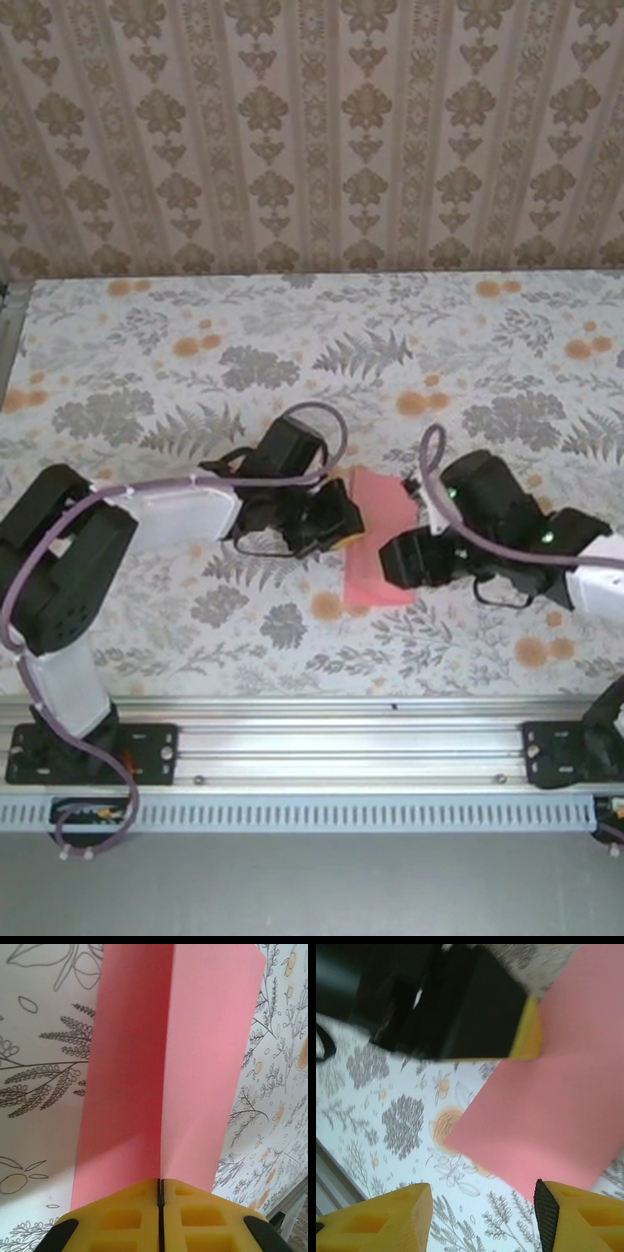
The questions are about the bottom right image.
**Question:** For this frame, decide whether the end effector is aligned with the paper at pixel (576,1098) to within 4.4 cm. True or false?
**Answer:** false

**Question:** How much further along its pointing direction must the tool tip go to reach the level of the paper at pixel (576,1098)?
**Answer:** 0.085 m

